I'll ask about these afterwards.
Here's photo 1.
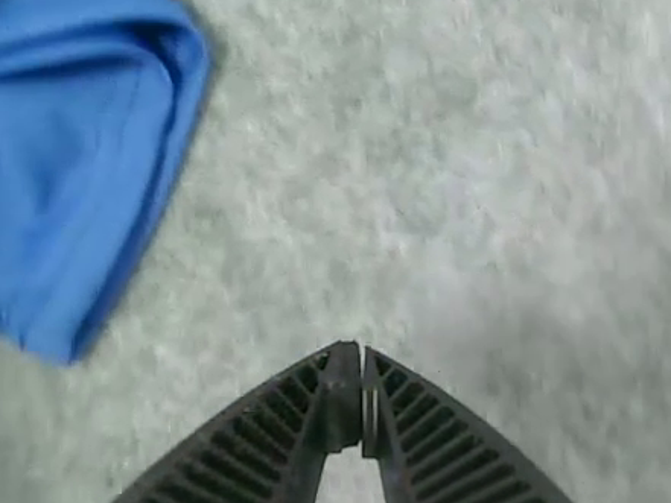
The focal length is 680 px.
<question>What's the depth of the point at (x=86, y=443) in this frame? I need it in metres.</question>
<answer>0.201 meters</answer>
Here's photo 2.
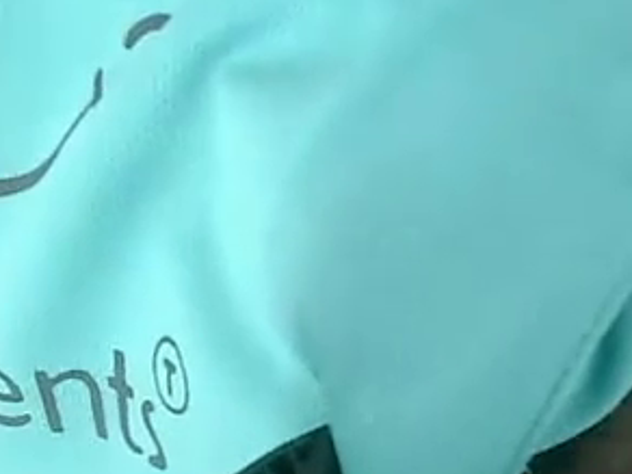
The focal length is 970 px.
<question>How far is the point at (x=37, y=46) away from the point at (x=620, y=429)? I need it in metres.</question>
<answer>0.127 meters</answer>
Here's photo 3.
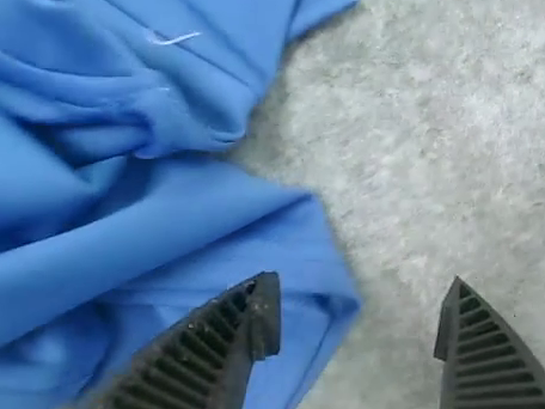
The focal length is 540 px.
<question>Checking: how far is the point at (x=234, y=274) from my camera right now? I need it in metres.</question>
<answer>0.179 meters</answer>
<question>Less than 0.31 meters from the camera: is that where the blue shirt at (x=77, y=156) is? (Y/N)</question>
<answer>Y</answer>
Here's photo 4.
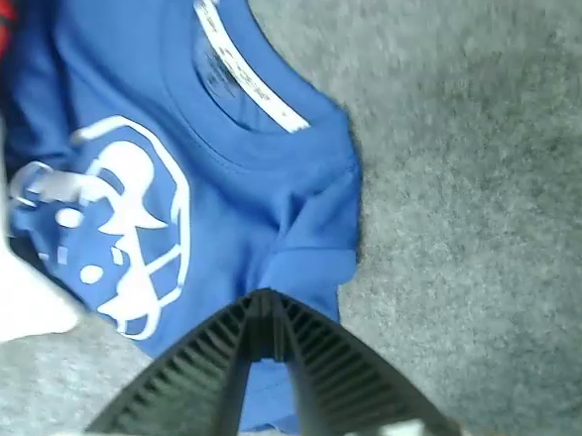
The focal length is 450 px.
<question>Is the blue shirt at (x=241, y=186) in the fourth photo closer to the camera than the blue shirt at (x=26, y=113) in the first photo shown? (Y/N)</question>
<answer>N</answer>
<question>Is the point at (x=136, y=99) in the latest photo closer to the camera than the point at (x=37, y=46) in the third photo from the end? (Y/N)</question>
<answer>N</answer>
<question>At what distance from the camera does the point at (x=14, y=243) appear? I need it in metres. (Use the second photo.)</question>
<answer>0.179 meters</answer>
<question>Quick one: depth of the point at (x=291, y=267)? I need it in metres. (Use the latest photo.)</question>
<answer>0.227 meters</answer>
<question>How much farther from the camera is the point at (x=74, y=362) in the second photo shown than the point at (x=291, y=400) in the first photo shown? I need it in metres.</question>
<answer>0.062 meters</answer>
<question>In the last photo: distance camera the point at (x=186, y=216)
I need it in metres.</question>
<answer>0.236 meters</answer>
